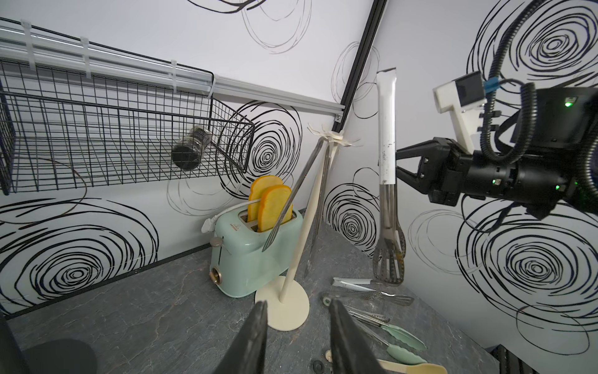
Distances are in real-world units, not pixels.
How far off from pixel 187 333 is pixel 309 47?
2.312 feet

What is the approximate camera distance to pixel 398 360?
47.3 centimetres

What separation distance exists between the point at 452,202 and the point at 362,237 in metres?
0.604

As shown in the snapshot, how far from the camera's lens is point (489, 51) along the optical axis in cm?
52.7

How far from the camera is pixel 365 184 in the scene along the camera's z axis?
31.62 inches

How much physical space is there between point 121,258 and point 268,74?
1.777 ft

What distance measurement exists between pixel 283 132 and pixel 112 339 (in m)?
0.588

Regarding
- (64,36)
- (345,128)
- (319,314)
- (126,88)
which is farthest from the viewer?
(345,128)

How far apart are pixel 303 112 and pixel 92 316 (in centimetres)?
68.2

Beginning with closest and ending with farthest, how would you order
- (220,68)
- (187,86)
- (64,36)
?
1. (64,36)
2. (187,86)
3. (220,68)

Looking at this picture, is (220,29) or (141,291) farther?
(141,291)

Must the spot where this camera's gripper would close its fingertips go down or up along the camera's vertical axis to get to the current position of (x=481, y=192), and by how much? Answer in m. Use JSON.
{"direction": "up", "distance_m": 0.046}

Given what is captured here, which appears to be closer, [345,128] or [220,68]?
[220,68]

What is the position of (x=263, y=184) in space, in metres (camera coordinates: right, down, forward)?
(-0.082, -0.012, 0.516)

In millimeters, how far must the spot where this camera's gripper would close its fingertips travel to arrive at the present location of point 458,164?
263

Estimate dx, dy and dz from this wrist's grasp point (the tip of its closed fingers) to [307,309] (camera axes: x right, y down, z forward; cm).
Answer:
(2.6, 23.2, 42.8)

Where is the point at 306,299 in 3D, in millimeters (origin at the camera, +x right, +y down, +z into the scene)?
(24, 269, 547)

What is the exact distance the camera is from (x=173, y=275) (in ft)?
1.659

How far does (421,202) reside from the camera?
68.0 cm

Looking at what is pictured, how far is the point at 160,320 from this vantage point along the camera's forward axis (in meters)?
0.419

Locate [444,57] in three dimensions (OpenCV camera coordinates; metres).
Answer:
(0.419, -0.350, 0.590)

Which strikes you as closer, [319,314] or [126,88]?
[126,88]

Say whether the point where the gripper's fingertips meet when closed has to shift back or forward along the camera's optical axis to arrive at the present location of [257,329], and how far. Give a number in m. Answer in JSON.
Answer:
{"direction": "back", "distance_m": 0.019}

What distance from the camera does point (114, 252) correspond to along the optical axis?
46.9 centimetres

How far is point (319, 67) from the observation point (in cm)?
63.8

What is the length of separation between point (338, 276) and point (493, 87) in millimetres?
556

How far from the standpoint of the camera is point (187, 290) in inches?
19.10
